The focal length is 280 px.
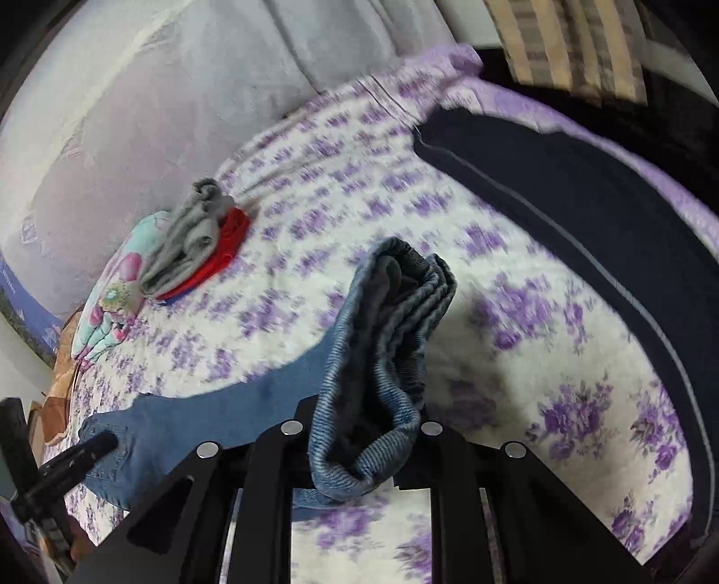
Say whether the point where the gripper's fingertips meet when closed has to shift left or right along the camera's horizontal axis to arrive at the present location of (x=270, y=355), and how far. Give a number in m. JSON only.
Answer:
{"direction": "left", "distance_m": 0.090}

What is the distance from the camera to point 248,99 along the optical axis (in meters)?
0.517

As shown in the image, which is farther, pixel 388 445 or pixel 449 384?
pixel 449 384

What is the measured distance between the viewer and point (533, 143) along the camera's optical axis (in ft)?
0.911

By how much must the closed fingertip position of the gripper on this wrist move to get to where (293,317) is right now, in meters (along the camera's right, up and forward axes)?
(-0.071, 0.024, 0.150)

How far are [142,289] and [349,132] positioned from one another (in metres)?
0.557

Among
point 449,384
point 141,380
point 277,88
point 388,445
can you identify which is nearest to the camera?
point 388,445

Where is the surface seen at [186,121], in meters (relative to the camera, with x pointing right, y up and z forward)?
(-0.486, 0.510, 0.524)

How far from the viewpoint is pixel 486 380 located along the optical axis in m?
0.163

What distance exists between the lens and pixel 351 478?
0.219 feet

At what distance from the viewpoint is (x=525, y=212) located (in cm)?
22.5

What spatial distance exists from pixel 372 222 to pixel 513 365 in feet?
0.791

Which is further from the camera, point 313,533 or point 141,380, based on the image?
point 141,380

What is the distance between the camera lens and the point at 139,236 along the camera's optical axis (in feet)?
1.933

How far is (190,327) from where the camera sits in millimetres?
358

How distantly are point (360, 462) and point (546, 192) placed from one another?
0.951 feet

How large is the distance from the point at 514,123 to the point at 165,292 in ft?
2.242

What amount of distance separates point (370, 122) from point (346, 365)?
631 mm

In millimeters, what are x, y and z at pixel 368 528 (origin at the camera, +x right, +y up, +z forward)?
(4, -138, 131)

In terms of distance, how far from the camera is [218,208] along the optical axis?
440 millimetres

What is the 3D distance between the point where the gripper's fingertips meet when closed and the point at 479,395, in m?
0.082

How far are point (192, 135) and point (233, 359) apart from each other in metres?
0.692

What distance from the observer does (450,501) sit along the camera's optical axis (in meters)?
0.050

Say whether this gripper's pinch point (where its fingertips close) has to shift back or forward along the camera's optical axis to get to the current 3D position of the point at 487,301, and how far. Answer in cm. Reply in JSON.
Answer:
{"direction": "forward", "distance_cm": 6.9}

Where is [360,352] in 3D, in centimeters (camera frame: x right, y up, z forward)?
(0.0, -1.7, 9.8)

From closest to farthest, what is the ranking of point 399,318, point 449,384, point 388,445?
1. point 388,445
2. point 399,318
3. point 449,384

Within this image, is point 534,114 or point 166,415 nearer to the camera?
point 166,415
